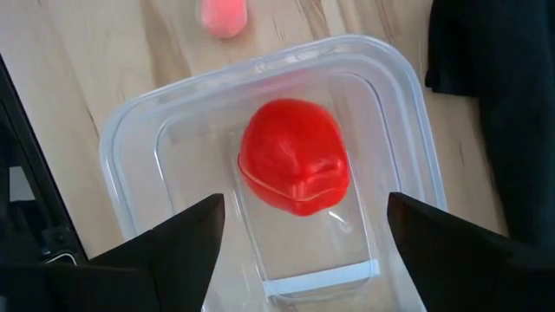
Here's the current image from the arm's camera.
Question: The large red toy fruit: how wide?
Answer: 52 millimeters.

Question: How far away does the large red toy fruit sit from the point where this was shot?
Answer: 128 millimeters.

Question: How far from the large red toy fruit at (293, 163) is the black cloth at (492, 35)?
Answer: 118 millimeters.

